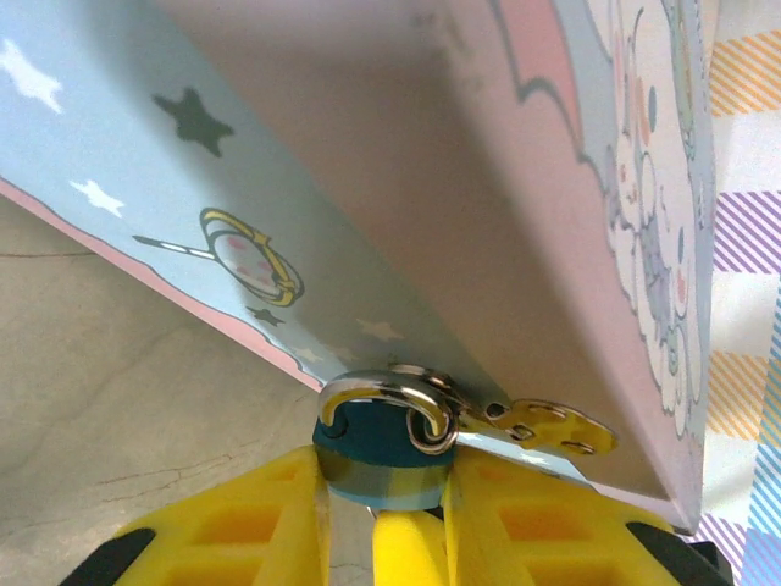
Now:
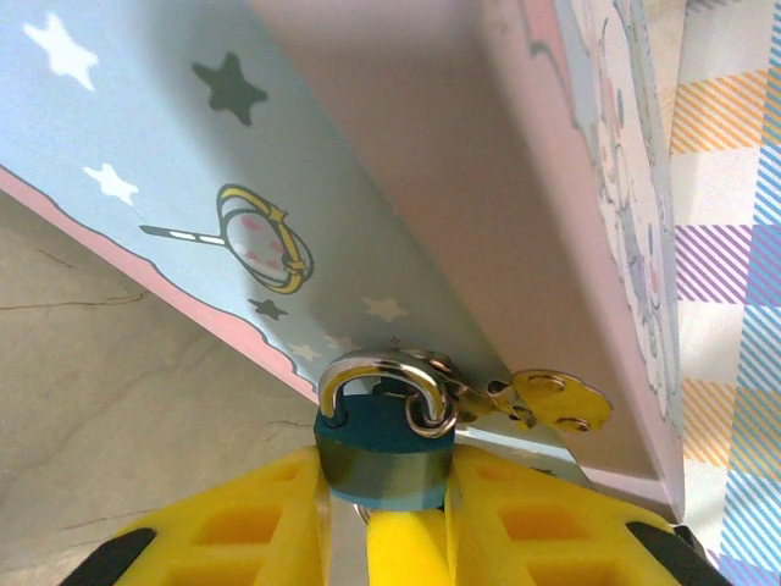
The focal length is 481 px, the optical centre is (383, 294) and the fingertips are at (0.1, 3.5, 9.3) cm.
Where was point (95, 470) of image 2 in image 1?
[126, 426]
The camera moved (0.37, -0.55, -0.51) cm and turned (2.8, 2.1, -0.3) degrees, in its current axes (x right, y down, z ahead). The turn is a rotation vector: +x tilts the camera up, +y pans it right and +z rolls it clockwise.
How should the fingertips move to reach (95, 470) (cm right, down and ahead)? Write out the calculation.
Match in image 1: (126, 426)
Lens distortion: small, but the shift is too small to rely on once the turn is undone
Estimated depth ≈ 10.4 cm
Right of the camera = (x - centre x) * depth / focal length = (95 - 383) * 10.4 / 481 = -6.2 cm
Down from the camera = (y - centre y) * depth / focal length = (470 - 294) * 10.4 / 481 = 3.8 cm
From the fingertips = (right, down, depth) - fingertips = (-6.2, 3.8, 10.4) - (0.1, 3.5, 9.3) = (-6.3, 0.3, 1.1) cm
Between the fingers? no
